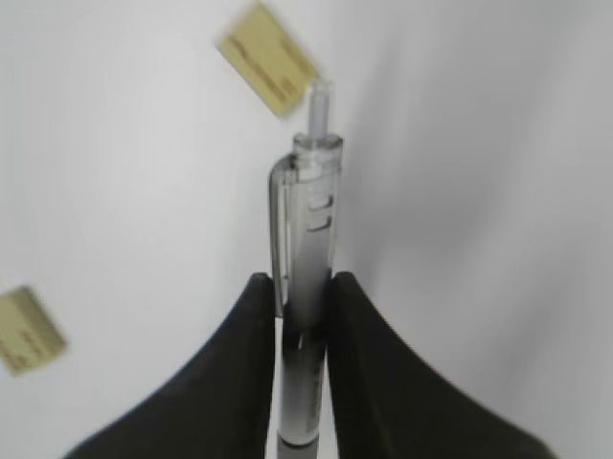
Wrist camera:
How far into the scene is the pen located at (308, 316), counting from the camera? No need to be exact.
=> ~4 inches.
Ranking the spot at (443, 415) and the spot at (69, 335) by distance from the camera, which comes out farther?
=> The spot at (69, 335).
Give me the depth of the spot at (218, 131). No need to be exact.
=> ~7 inches.
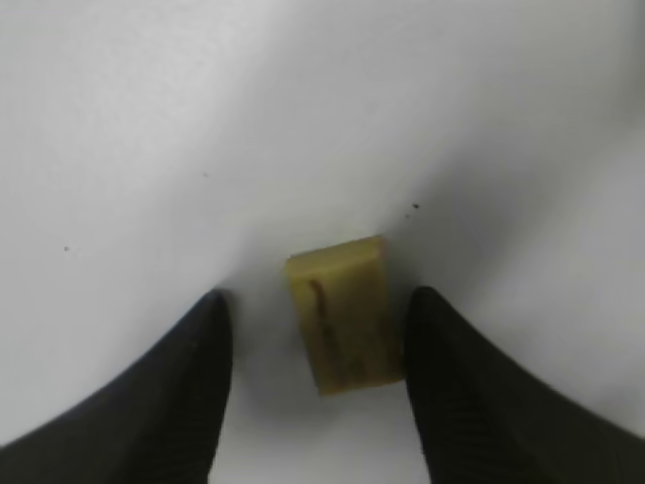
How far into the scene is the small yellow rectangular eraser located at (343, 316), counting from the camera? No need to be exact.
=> ~4 inches.
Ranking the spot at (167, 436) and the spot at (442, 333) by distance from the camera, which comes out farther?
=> The spot at (442, 333).
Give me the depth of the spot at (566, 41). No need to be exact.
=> ~4 inches.
